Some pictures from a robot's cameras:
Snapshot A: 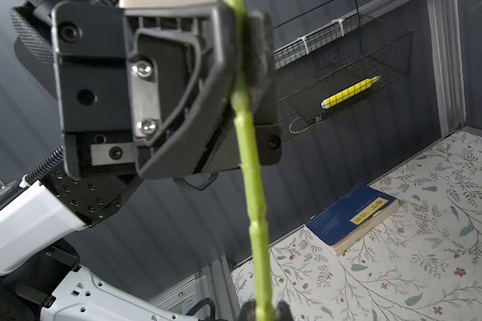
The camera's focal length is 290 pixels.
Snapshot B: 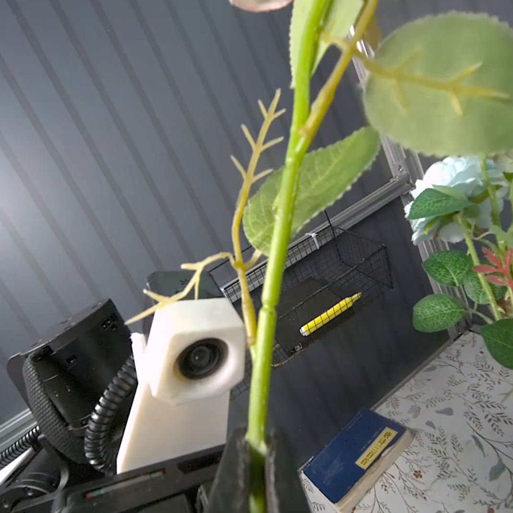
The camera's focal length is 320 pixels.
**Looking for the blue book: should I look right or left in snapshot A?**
Right

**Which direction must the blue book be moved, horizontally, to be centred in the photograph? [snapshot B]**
Left

